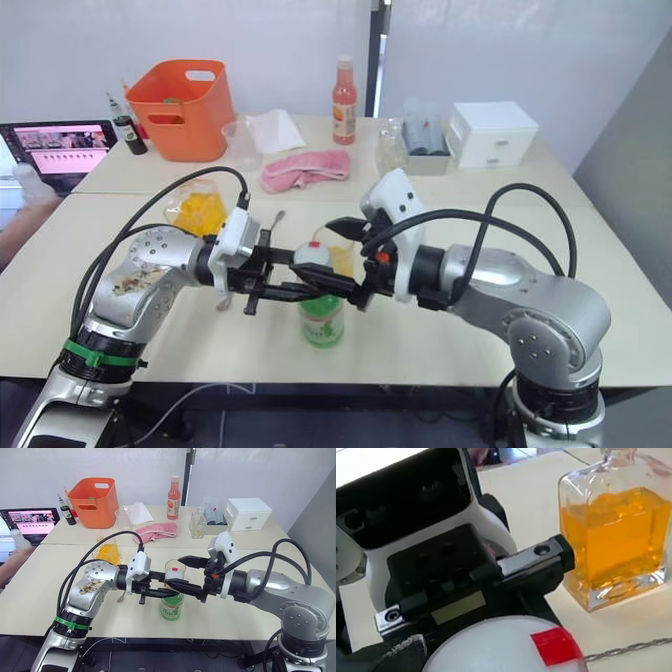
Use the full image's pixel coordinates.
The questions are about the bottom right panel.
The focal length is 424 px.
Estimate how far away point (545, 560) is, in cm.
14.9
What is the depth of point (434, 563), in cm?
14.1
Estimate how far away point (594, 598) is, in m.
0.383
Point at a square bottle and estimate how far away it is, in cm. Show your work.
Pixel: (619, 538)
Endpoints: (560, 524), (671, 524)
Apparent size = 671 − 560 = 111 px
Real size ≈ 9.9 cm
Depth = focal length × real size ÷ apparent size = 424 × 9.9 ÷ 111 = 37.8 cm
